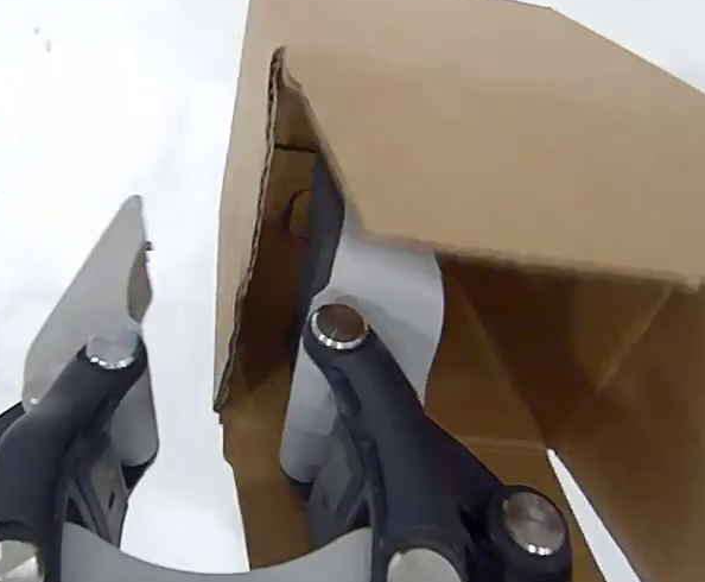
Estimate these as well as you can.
> The surface at (x=378, y=356) and the surface at (x=368, y=273): distance, in centimeters? Return JSON.
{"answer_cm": 1.2}
> In this picture, how far from the camera is the surface at (x=415, y=353), in centimeters? Return JSON.
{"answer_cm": 9.3}
> What's the depth of the surface at (x=118, y=374) in this frame, in centimeters? Return JSON.
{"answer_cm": 8.4}
> Would you say the surface at (x=368, y=273) is behind the surface at (x=214, y=97), depth-wise, from the camera's view? Return JSON.
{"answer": false}
> Distance of the surface at (x=357, y=517) from the lens, in centimeters? Return JSON.
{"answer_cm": 7.6}
> What's the distance to the surface at (x=378, y=356) from the camera position, in centimeters? Return JSON.
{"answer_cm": 8.5}
